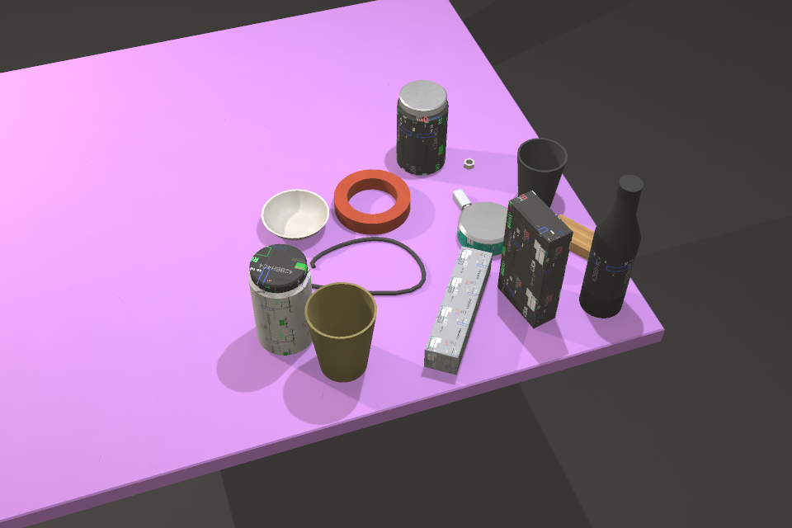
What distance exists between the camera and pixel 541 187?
57.66 inches

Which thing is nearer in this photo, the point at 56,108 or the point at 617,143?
the point at 56,108

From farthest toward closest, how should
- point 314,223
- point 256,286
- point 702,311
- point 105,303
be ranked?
point 702,311, point 314,223, point 105,303, point 256,286

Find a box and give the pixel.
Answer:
(534, 258)

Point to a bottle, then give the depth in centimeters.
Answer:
(613,252), 128.3 centimeters

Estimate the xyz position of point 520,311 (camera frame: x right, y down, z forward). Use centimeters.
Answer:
(17.2, 6.6, 138.4)

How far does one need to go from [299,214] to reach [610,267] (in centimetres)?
47.5

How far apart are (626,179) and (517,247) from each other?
0.561 ft

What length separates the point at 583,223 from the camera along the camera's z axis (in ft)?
4.925

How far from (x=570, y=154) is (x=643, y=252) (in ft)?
1.282

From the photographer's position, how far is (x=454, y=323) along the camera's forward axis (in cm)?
132.5

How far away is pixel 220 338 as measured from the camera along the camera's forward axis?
1354mm

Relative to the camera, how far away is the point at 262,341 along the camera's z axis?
1326mm

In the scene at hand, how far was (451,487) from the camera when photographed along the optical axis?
82.36 inches

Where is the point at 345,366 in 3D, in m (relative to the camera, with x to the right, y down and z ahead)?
(-0.065, 0.131, 1.274)

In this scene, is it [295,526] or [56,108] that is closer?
[56,108]

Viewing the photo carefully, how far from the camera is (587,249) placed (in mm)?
1439

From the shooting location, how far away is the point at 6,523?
3.880 ft

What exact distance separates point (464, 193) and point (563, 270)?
273 millimetres
